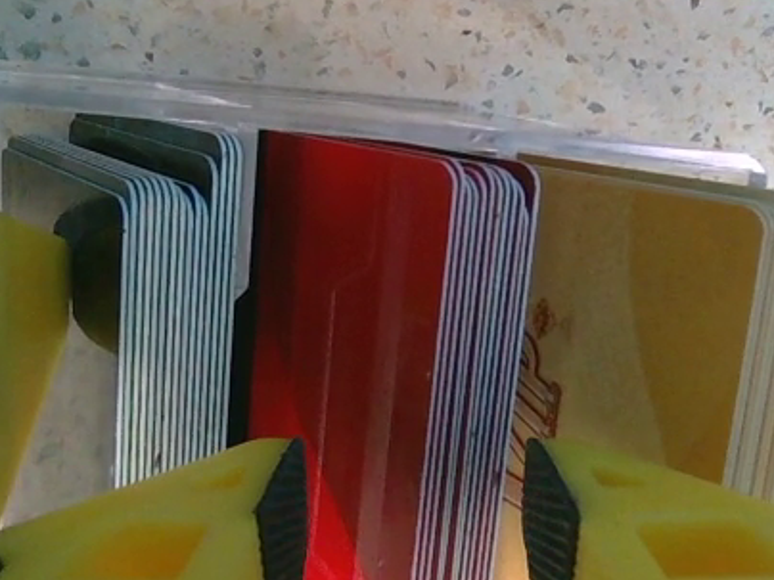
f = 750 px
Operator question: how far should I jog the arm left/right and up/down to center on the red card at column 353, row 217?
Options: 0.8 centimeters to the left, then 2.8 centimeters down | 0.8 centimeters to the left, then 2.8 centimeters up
0.8 centimeters to the left, then 2.8 centimeters up
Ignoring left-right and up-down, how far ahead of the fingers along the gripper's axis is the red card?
1.5 centimeters.
